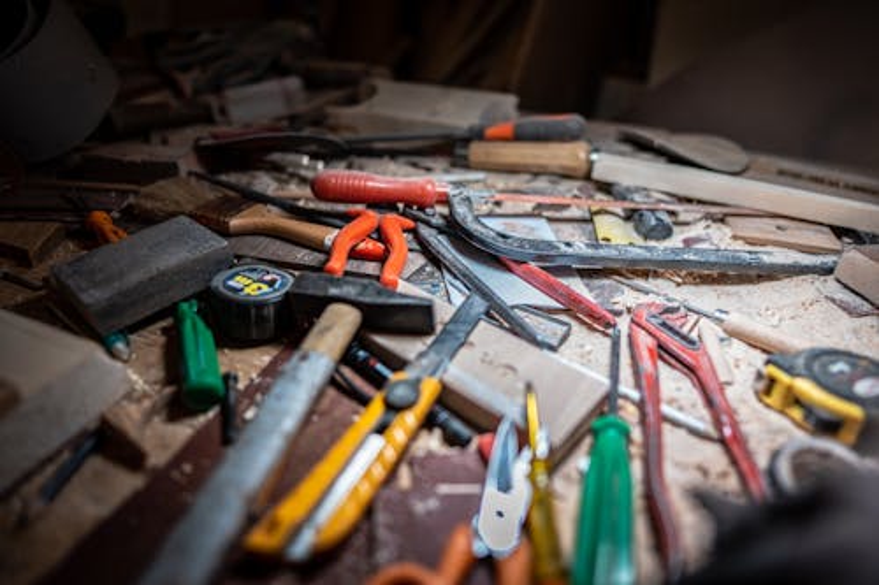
I'd like to know which is nearer the camera: the tool with red and black handle @ (493, 132) or the yellow utility knife.
yellow utility knife
In this image, is the green plastic tool @ (607, 498) narrower than 5 centimeters? Return a boolean.
true
Give the depth of the brown wooden plank @ (784, 234) relative to the camera. Report lengths in cm. Leave out the unit.
61.2
will need to grip the red handle grip @ (375, 188), how wide is it
Report lengths in cm. Leave out the unit.
2.4
Actual length of the red handle grip @ (375, 188), please. Report lengths in cm. Leave out the unit.
11.3
